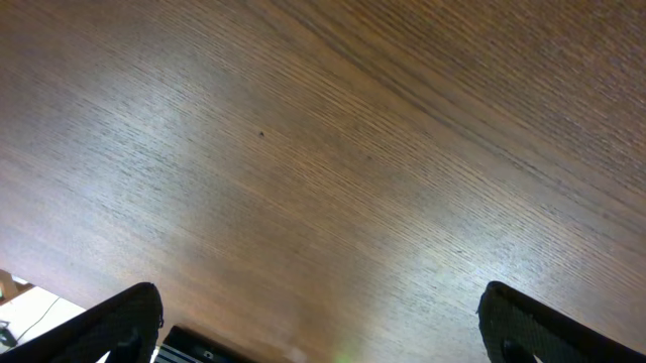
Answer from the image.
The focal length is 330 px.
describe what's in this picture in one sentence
A mostly bare brown wooden surface seen from above, with two black gripper fingers at the bottom corners and part of a black object between them at the bottom edge.
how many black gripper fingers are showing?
There are two gripper fingers showing.
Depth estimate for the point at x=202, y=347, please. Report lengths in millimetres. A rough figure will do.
Estimated at 340 mm.
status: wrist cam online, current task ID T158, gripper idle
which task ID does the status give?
Task ID T158
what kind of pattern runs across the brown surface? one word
Woodgrain
